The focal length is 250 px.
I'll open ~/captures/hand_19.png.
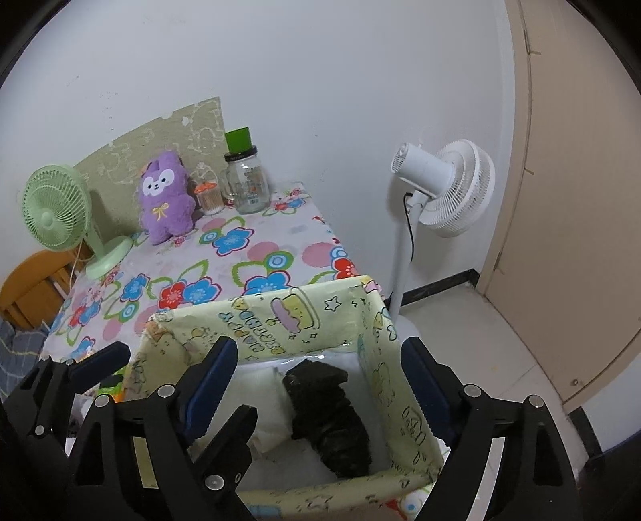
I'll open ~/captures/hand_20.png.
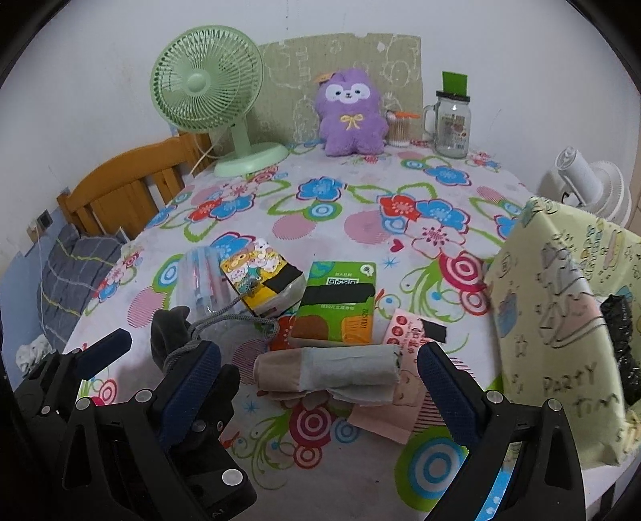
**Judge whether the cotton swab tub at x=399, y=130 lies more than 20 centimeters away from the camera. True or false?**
true

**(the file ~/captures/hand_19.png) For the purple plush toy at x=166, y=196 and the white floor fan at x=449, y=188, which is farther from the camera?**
The white floor fan, it's more distant.

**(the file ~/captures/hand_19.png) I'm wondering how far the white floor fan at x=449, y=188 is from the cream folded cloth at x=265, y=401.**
Around 61 centimeters, point to point.

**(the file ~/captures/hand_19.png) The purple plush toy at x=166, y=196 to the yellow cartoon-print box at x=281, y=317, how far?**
It's about 46 centimeters.

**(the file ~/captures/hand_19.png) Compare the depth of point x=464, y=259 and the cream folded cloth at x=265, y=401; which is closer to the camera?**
That would be the cream folded cloth at x=265, y=401.

